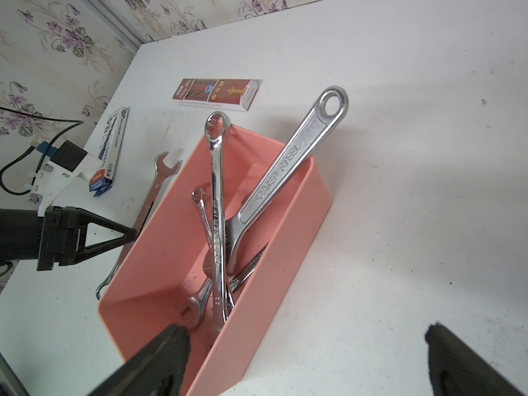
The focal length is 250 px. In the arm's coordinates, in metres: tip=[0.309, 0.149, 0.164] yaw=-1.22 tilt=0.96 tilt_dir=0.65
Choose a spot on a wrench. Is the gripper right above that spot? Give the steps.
Wrench: at (163, 172)
Going straight down, the gripper lands at: (369, 329)
Error right in the picture ≈ -0.328 m
Error up in the picture ≈ 0.227 m
Picture right, in the arm's axes = (cos(yaw), sin(yaw)) = (cos(-1.22), sin(-1.22)) = (0.344, -0.939)
Picture up, in the arm's axes = (-sin(yaw), cos(yaw)) = (0.939, 0.344)
Move = error right × picture right + error up × picture up = -0.328 × (0.344, -0.939) + 0.227 × (0.939, 0.344) = (0.100, 0.386) m
New position = tip + move = (0.309, 0.149) + (0.100, 0.386) = (0.409, 0.535) m
Distance to move = √(0.100² + 0.386²) = 0.399 m
Lined up (within 0.02 m)? 0.399 ≥ 0.02, so no
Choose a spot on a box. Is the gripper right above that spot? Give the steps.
Box: at (159, 277)
Going straight down, the gripper lands at: (369, 329)
Error right in the picture ≈ -0.244 m
Error up in the picture ≈ 0.051 m
Picture right, in the arm's axes = (cos(yaw), sin(yaw)) = (cos(-1.22), sin(-1.22)) = (0.344, -0.939)
Picture up, in the arm's axes = (-sin(yaw), cos(yaw)) = (0.939, 0.344)
Move = error right × picture right + error up × picture up = -0.244 × (0.344, -0.939) + 0.051 × (0.939, 0.344) = (-0.036, 0.247) m
New position = tip + move = (0.309, 0.149) + (-0.036, 0.247) = (0.273, 0.396) m
Distance to move = √((-0.036)² + 0.247²) = 0.250 m
Lined up (within 0.02 m)? 0.250 ≥ 0.02, so no
